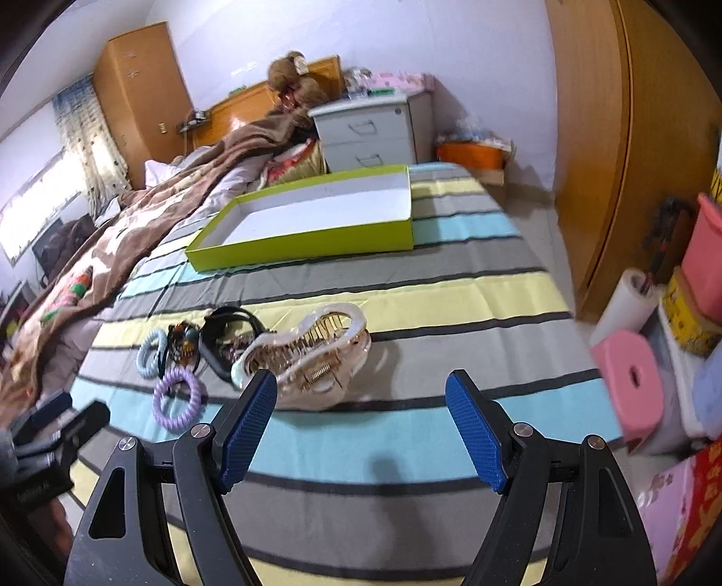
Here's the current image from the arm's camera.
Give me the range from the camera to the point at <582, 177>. About 0.588 meters.
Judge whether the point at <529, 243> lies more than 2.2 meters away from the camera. No.
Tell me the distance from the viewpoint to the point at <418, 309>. About 0.202 meters.
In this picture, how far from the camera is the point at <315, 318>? About 0.175 meters.
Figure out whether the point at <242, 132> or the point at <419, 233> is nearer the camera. The point at <419, 233>.
